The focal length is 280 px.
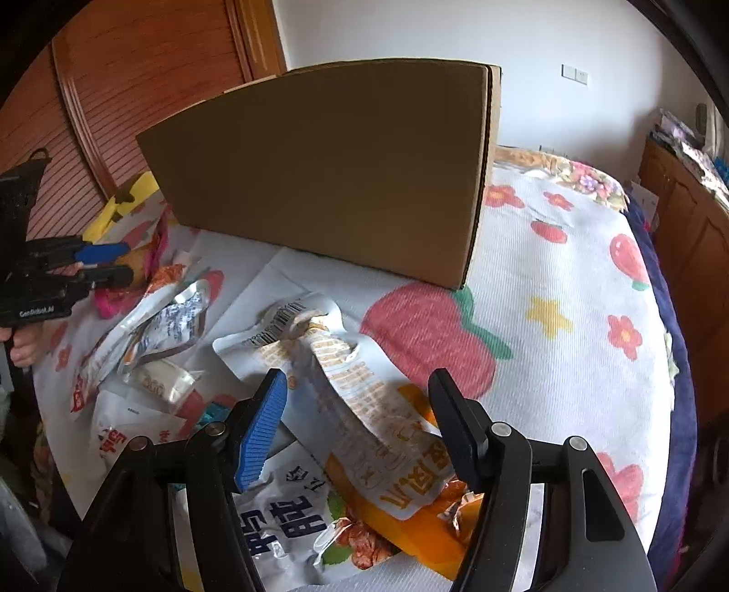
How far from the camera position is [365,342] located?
5.21 inches

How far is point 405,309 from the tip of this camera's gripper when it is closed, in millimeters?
49

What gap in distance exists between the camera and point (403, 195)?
0.413 feet

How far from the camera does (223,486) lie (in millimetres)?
52

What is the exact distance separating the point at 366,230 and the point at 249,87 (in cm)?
10.5

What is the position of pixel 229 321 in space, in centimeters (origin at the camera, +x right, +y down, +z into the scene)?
(-8.1, 1.2, 16.6)

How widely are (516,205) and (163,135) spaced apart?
311mm

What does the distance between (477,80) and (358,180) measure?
76 mm

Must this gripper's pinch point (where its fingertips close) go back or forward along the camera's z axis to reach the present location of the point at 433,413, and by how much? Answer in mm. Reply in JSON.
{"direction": "back", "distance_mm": 23}

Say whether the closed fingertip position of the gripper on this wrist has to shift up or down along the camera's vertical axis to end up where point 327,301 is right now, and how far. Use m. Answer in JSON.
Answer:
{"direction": "up", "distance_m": 0.037}

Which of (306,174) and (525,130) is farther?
(525,130)

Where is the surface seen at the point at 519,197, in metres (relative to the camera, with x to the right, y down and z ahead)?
(0.155, -0.100, 0.224)

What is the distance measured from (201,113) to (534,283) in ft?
0.789

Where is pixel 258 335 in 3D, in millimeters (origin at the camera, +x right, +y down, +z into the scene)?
(-54, 18, 146)

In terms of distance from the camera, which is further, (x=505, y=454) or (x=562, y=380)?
(x=562, y=380)

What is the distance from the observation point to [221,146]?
0.481 feet

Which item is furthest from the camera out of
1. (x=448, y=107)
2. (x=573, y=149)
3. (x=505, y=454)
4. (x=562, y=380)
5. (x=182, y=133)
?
(x=573, y=149)

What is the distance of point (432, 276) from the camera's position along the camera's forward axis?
0.520 ft

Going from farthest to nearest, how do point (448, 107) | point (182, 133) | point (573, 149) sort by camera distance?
point (573, 149), point (182, 133), point (448, 107)

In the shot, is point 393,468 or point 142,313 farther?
point 142,313

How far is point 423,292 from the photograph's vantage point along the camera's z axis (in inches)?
6.39

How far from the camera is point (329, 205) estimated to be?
15.2cm

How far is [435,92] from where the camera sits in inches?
3.19

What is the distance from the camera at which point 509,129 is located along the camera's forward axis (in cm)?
134.8

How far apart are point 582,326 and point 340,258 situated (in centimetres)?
16.5

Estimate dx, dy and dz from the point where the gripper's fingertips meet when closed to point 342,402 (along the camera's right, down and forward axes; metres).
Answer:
(-0.007, 0.002, -0.025)

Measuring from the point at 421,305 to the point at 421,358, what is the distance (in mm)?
34
